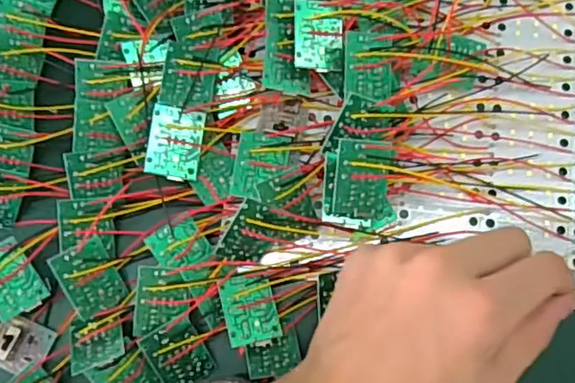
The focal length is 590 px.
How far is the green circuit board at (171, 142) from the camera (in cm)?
29.7
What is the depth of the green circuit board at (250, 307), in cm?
29.1
